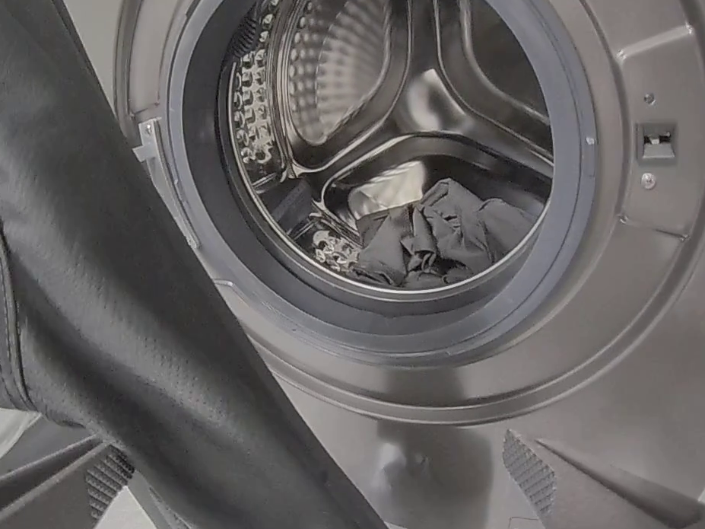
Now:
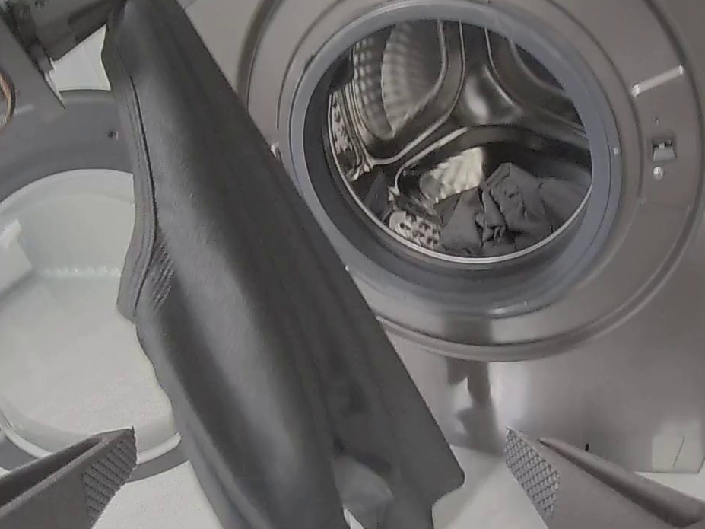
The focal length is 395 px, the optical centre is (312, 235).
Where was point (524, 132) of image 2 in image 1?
[472, 147]
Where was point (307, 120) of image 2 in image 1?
[189, 82]
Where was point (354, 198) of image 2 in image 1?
[252, 198]
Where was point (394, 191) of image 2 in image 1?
[319, 206]
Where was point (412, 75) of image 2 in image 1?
[359, 71]
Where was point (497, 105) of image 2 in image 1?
[446, 115]
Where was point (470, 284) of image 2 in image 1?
[386, 321]
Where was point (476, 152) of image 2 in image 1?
[416, 167]
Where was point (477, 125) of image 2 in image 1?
[419, 134]
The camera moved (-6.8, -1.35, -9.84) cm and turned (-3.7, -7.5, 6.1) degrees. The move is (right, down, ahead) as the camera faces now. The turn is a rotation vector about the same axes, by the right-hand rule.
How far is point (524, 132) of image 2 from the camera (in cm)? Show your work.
Same point in image 1: (472, 147)
Lens distortion: too large to triangulate
Depth by eye ≈ 55.0 cm
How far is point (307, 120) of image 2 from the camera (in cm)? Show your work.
Same point in image 1: (189, 82)
Lens distortion: too large to triangulate
Depth by eye ≈ 41.0 cm
